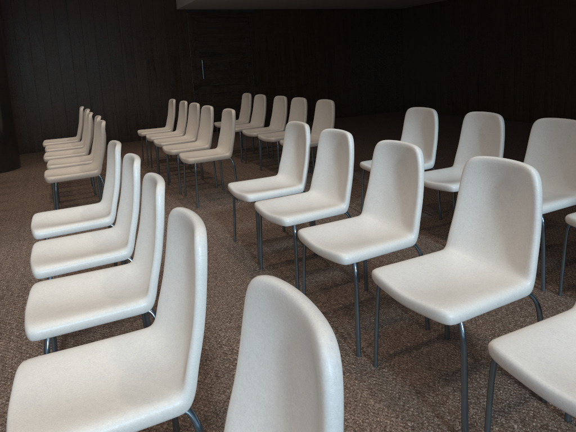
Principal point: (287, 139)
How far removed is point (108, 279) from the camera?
2.09 meters

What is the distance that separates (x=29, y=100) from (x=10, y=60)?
0.72 meters

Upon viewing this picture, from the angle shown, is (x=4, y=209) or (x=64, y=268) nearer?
(x=64, y=268)

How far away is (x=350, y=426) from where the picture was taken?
1.81 meters

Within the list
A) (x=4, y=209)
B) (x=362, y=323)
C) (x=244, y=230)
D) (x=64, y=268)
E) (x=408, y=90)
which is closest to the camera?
(x=64, y=268)

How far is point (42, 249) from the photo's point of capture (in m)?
2.49

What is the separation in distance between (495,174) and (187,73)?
8352mm

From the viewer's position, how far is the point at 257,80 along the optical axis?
34.2 feet

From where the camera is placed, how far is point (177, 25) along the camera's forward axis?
955cm

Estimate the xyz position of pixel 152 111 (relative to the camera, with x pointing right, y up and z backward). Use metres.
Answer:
(-2.62, 0.56, -9.53)

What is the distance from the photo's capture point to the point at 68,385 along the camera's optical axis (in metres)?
1.40

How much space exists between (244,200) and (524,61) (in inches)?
297

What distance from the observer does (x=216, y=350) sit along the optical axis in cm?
233

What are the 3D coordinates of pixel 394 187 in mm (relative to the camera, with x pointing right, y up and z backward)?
(556, -250, -2587)

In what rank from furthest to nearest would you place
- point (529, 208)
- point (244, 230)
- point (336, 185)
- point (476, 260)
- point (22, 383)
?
point (244, 230)
point (336, 185)
point (476, 260)
point (529, 208)
point (22, 383)

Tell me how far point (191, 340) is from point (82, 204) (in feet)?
13.8

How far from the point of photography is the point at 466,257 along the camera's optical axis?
2.09m

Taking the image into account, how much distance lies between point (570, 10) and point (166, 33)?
7.12m

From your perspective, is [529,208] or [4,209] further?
[4,209]

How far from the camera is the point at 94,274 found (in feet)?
6.98

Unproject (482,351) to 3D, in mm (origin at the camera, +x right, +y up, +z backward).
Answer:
(873, -950, -2216)

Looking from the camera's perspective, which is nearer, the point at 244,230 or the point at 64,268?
the point at 64,268

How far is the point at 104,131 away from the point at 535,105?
7609 millimetres
